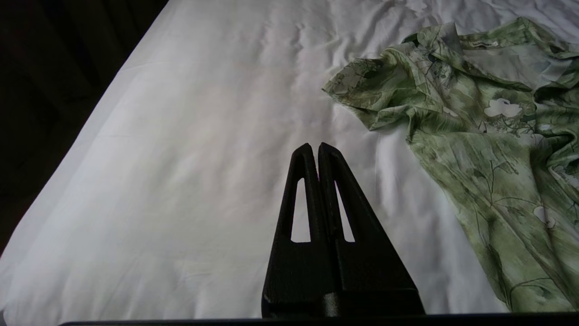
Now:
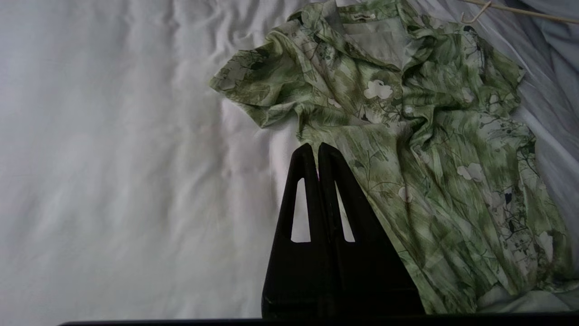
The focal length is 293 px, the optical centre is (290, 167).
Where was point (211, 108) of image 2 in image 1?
[323, 109]
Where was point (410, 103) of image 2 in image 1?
[546, 122]
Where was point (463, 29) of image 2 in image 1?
out of view
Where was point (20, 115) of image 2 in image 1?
[177, 97]
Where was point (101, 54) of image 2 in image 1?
[239, 63]
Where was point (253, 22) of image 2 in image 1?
[368, 46]
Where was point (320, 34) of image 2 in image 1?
[436, 53]
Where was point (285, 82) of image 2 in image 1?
[397, 89]
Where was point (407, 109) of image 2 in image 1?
[542, 127]
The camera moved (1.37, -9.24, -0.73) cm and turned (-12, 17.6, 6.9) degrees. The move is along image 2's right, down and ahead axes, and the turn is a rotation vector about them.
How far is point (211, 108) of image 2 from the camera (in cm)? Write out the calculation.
Match in image 1: (323, 109)
Lens distortion: small
Without the rotation = (323, 109) rotated by (12, -17.6, -6.9) degrees = (219, 41)
Parallax in y = 41 - 108 = -67 px
Pixels from centre = 41 - 167 = -126 px
Depth = (focal length * move down - pixels from centre * move ahead) / parallax = (293 * (-9.24) - (-126) * (-0.73)) / (-67) = (-2707.32 - 91.98) / (-67) = -2799.3 / (-67) = 41.8 cm
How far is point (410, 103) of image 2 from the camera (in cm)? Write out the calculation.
Match in image 1: (546, 122)
Lens distortion: small
Without the rotation = (546, 122) rotated by (12, -17.6, -6.9) degrees = (418, 48)
Parallax in y = 48 - 103 = -55 px
Pixels from centre = 48 - 167 = -119 px
Depth = (focal length * move down - pixels from centre * move ahead) / parallax = (293 * (-9.24) - (-119) * (-0.73)) / (-55) = (-2707.32 - 86.87) / (-55) = -2794.19 / (-55) = 50.8 cm
